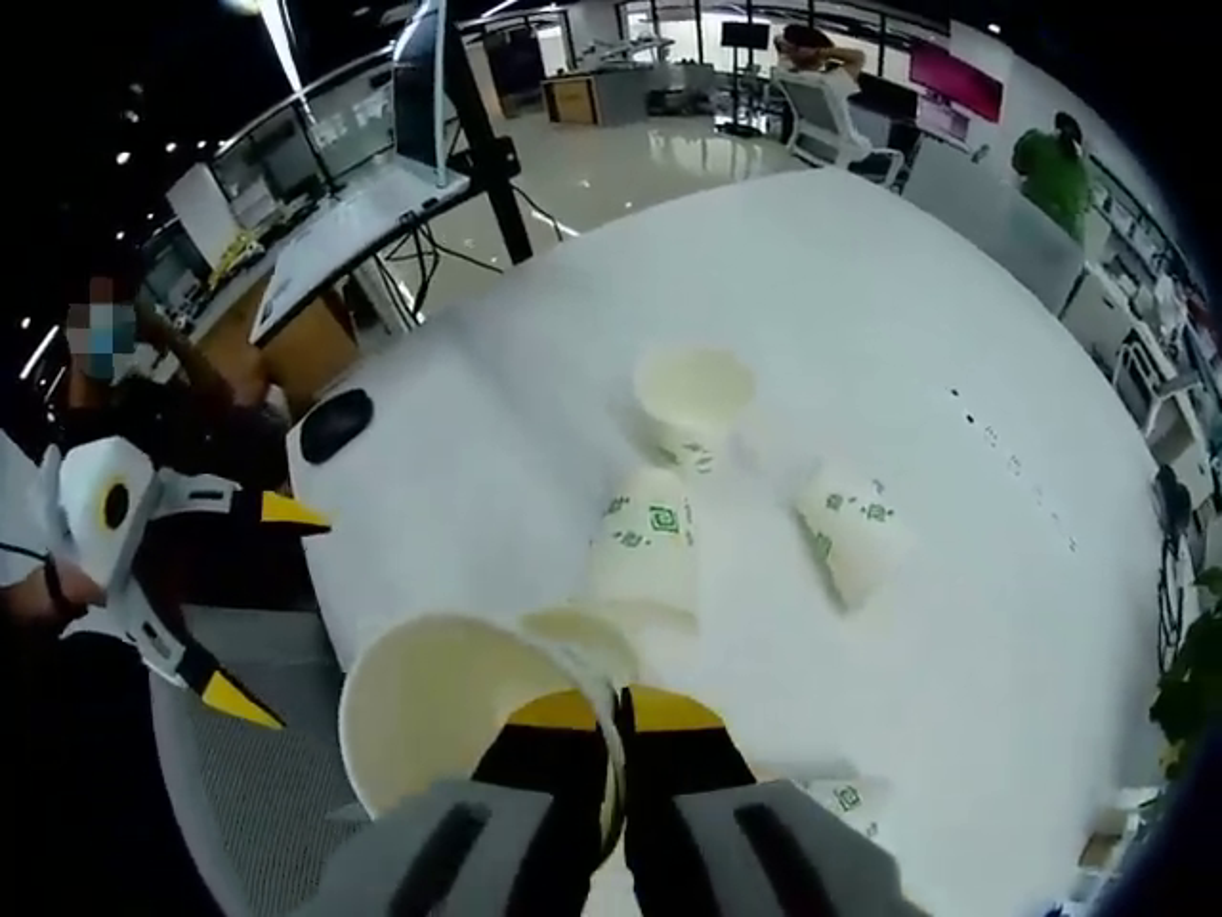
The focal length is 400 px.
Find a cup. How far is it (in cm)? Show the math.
Location: (694, 392)
Endpoints: (642, 410), (743, 410)
Size in the image = 743 - 642 = 101 px
Actual size ~ 5.8 cm
Distance from the camera = focal length * actual size / size in the image = 400 * 5.8 / 101 = 23.0 cm
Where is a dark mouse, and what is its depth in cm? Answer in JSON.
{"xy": [329, 428], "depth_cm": 33.7}
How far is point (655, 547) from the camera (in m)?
0.206
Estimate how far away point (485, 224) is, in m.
1.982
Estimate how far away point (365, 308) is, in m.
1.662
